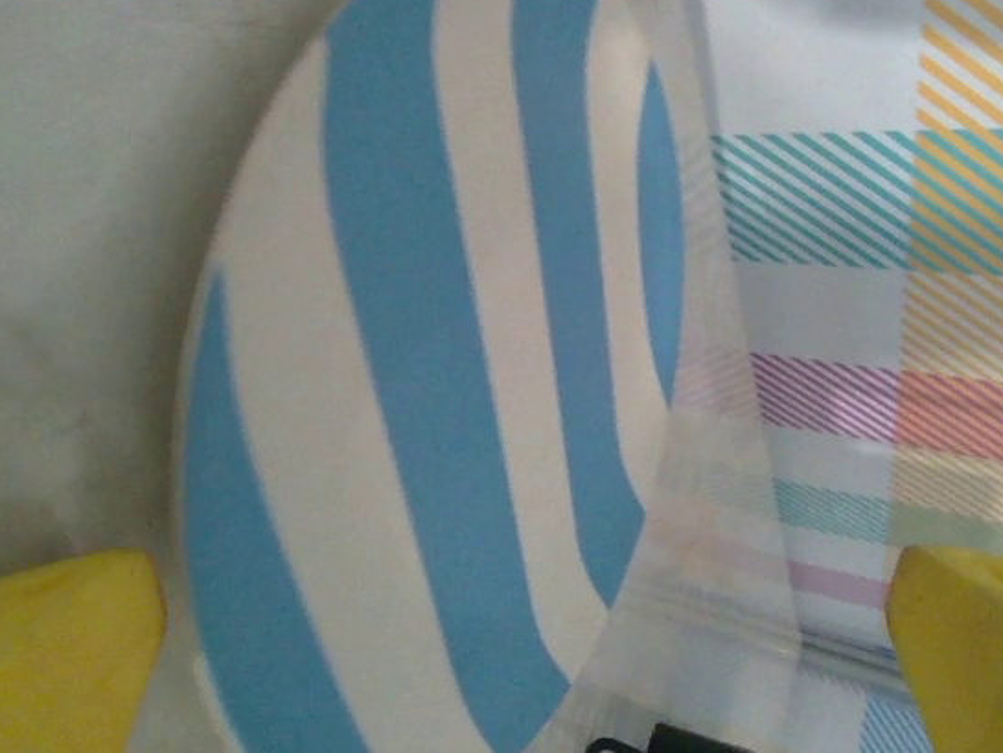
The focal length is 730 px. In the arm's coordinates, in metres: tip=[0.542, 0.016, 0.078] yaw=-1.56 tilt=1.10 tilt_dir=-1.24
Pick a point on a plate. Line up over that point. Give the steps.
Plate: pixel (427, 376)
Where the gripper would land: (291, 520)
Gap right in the image ≈ 0.038 m
Gap up in the image ≈ 0.014 m
Image right, in the arm's axes = (cos(yaw), sin(yaw)) = (cos(-1.56), sin(-1.56)) = (0.011, -1.000)
Image up, in the arm's axes = (-sin(yaw), cos(yaw)) = (1.000, 0.011)
Move = gap right × image right + gap up × image up = 0.038 × (0.011, -1.000) + 0.014 × (1.000, 0.011) = (0.014, -0.038) m
Goal = tip + move = (0.542, 0.016) + (0.014, -0.038) = (0.556, -0.022) m
Length of the move = √(0.014² + (-0.038)²) = 0.040 m
Lined up to begin with (within 0.02 m)? 0.040 ≥ 0.02, so no
